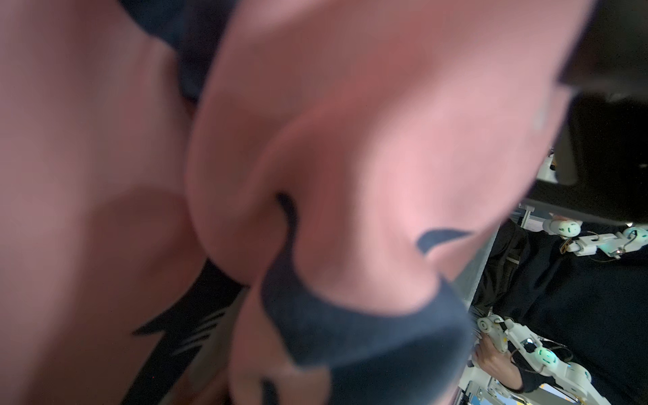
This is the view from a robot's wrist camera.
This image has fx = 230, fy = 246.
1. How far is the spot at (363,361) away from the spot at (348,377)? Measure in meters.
0.009 m
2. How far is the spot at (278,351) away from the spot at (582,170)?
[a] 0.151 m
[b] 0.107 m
a
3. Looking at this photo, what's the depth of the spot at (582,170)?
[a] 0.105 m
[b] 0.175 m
a
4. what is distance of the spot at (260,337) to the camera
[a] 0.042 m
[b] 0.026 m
a
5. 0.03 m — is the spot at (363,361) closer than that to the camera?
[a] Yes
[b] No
b
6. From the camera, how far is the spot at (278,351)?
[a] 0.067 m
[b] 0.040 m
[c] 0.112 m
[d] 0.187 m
b
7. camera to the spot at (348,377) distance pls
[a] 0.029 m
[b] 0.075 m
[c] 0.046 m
c
